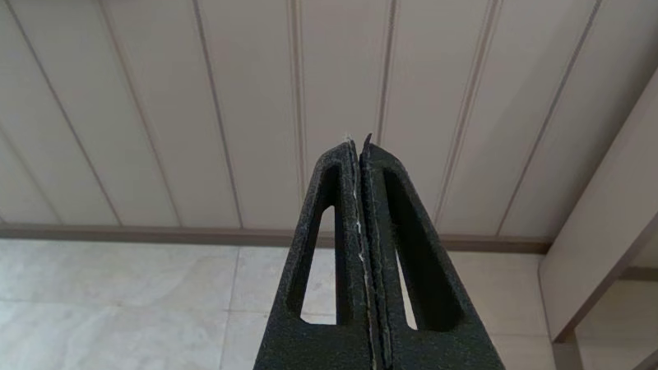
- How far away does pixel (11, 126) sit from the point where this was shot?
A) 0.416 metres
B) 0.801 metres
- B)
- Tell me how far it is between pixel (400, 131) and pixel (139, 352).
A) 0.629 metres
B) 1.152 metres
- A)
- What distance separates pixel (11, 126) from pixel (31, 90)?
A) 0.047 metres
B) 0.113 metres
C) 0.073 metres
- B)
- What is the distance between the camera and pixel (595, 182)?
A) 0.381 metres
B) 0.175 metres
C) 0.831 metres
D) 0.080 metres
- C)
- How far does pixel (139, 352) lie from the point of view of this shot?
A) 0.618 metres
B) 0.395 metres
C) 1.513 metres
D) 0.967 metres
- D)
- what depth is pixel (31, 90) at
A) 0.730 metres
B) 0.427 metres
C) 0.250 metres
D) 0.147 metres
- A)
- I'd like the distance from the camera to pixel (400, 131).
A) 1.670 metres
B) 0.819 metres
C) 1.169 metres
D) 2.384 metres
- B)
